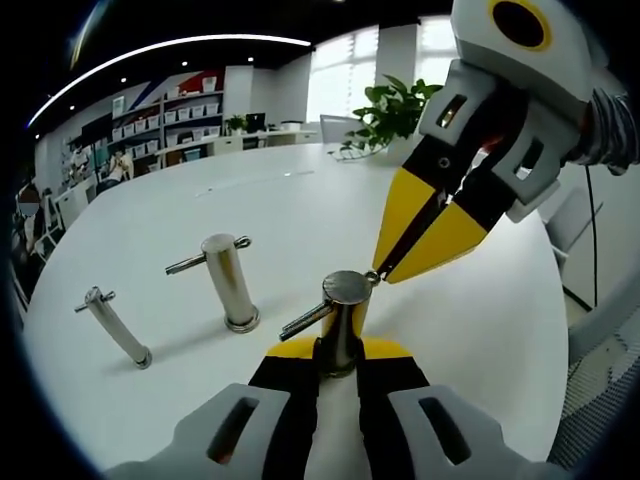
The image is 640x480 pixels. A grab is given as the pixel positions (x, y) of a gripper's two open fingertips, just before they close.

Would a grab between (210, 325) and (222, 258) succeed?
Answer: Yes

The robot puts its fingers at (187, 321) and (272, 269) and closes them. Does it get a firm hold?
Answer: Yes

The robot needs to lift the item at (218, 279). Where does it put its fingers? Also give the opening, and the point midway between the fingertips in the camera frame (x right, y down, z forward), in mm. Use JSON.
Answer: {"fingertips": [[169, 305], [272, 274]], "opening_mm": 70, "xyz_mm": [-68, 27, 111]}

